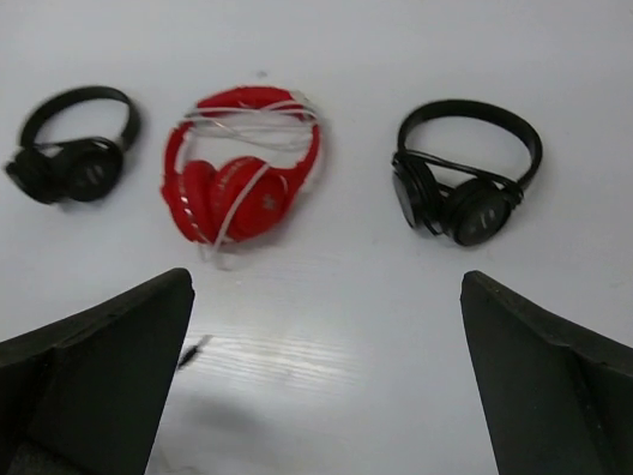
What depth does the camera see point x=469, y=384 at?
43.0 centimetres

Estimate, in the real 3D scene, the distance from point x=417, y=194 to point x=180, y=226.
23.3 centimetres

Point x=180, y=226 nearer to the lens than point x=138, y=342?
nope

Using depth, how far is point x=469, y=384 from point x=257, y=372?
20.2 centimetres

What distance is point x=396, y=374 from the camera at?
44.4 centimetres

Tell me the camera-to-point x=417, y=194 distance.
43.5 centimetres

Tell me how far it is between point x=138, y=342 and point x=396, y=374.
36.5 centimetres

